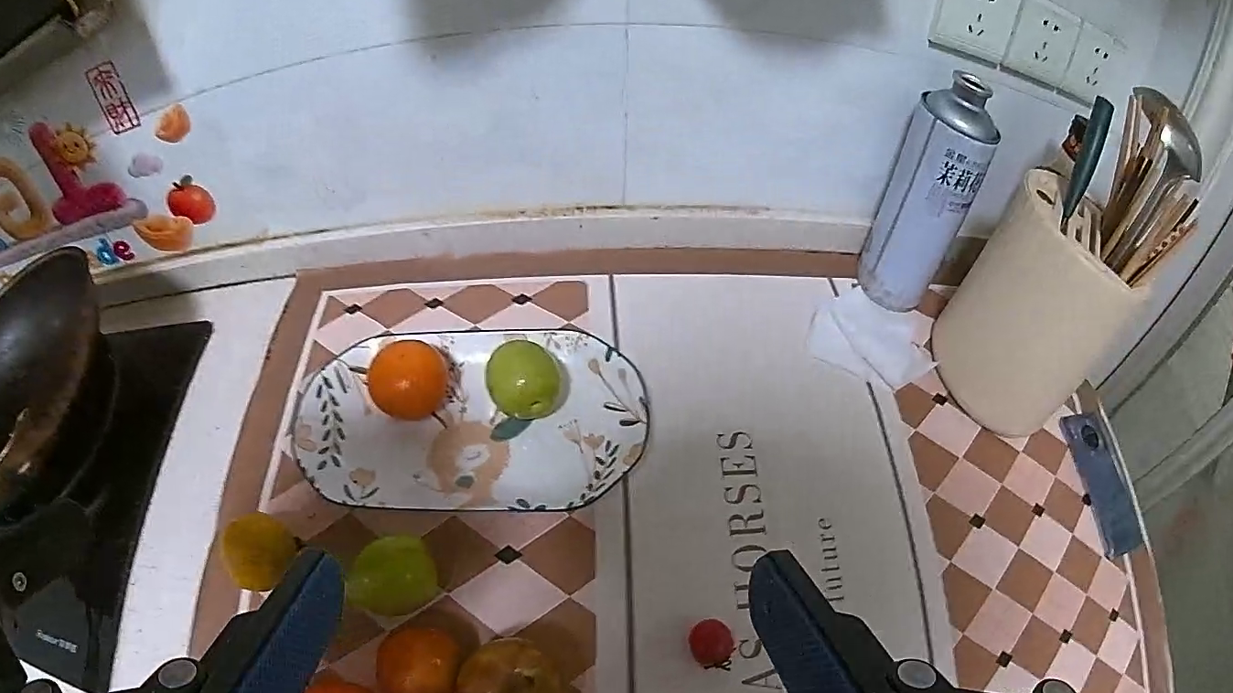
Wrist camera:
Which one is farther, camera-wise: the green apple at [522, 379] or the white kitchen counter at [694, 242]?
The white kitchen counter.
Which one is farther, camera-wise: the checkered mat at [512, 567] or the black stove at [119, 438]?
The black stove.
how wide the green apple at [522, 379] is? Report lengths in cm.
Roughly 5.7 cm.
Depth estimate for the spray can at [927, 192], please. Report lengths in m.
Roughly 0.370 m.
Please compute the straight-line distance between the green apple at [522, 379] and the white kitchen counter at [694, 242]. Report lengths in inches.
Roughly 10.0 in.
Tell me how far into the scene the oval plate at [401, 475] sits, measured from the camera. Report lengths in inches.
Roughly 16.3 in.
